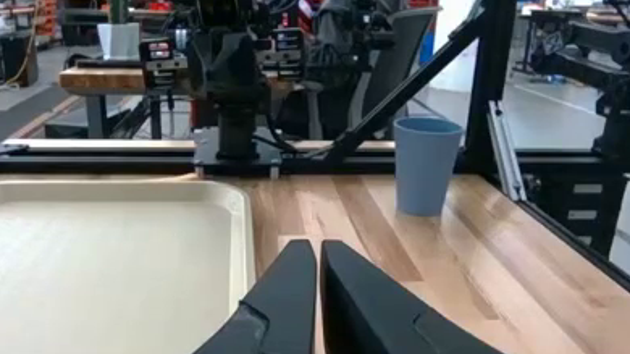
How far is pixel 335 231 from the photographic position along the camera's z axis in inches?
23.29

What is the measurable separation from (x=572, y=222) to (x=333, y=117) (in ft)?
1.36

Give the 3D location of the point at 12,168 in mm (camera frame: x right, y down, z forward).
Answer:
(-435, -12, 720)

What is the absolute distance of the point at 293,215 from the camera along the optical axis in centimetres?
62.5

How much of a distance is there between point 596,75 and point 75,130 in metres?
2.24

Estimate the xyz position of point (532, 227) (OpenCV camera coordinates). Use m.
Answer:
(0.253, 0.059, 0.628)

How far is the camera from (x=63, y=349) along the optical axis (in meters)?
0.37

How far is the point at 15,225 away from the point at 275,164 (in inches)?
13.53

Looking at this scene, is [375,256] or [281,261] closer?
[281,261]

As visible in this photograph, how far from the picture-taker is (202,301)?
0.44 m

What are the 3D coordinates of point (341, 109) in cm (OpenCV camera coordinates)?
(3.8, -9.9, 77.2)

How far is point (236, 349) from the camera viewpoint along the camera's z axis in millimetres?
63

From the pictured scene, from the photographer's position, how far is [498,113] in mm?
773

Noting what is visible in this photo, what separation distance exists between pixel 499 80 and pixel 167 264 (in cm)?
53.5

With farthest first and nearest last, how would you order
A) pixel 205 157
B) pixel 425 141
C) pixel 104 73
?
pixel 104 73 > pixel 205 157 > pixel 425 141

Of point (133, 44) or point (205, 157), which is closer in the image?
point (205, 157)

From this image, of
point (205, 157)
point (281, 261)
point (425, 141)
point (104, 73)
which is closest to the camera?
point (281, 261)

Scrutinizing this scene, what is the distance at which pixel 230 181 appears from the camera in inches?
28.56

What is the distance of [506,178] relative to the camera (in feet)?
2.41

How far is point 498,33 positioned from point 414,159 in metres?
0.25

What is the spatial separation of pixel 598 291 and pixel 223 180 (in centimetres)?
46.6

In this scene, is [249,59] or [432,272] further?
[249,59]

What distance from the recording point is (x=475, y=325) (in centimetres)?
43.2
